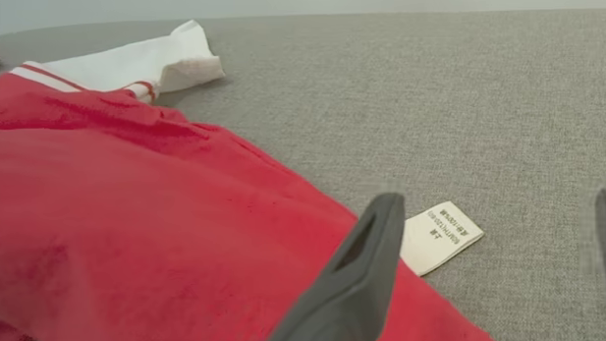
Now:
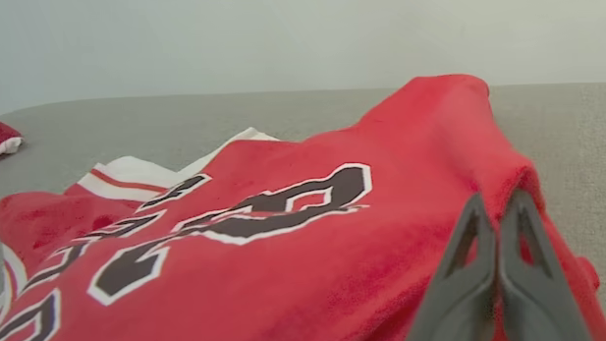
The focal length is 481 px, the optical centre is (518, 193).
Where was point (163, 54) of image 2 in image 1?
out of view
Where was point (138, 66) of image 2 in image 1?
out of view
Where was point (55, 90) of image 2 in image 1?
[32, 20]
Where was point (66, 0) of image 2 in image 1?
out of view
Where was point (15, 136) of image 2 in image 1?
out of view
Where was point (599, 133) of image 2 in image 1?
out of view
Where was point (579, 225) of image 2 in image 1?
out of view
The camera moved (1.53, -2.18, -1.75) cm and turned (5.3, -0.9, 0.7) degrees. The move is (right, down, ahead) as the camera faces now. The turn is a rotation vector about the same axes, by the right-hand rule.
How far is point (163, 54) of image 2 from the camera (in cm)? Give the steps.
In image 1: out of view, so can't triangulate
Estimated depth ≈ 66.7 cm
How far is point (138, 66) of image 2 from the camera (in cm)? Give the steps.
In image 1: out of view, so can't triangulate
Estimated depth ≈ 68.4 cm
